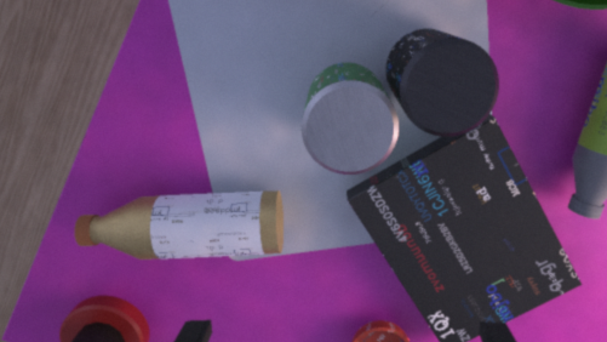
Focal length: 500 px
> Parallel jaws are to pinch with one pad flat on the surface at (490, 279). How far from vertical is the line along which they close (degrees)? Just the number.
0
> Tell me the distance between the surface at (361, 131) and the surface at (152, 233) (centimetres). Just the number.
22.2
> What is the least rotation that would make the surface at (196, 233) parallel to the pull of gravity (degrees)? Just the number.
79
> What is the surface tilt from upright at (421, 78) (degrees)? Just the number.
90
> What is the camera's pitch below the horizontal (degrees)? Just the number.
70
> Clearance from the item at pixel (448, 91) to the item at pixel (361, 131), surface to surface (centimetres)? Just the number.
0.6
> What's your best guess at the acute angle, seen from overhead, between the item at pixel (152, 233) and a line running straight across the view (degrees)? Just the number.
4
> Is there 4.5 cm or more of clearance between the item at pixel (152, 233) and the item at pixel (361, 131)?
yep
